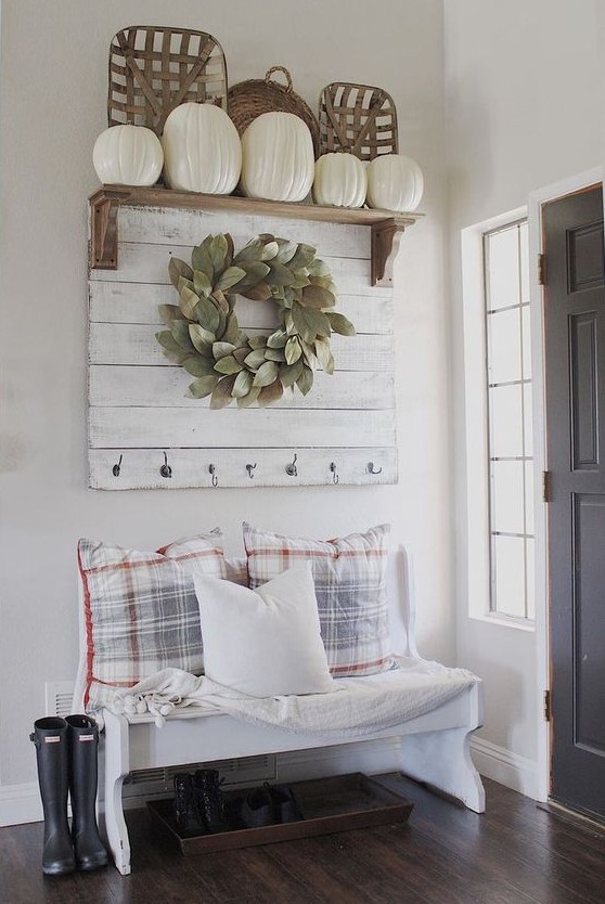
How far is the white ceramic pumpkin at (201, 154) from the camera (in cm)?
351.8
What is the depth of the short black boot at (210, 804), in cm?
332.6
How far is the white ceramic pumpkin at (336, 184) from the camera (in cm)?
377.0
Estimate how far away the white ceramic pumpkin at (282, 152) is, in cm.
363.3
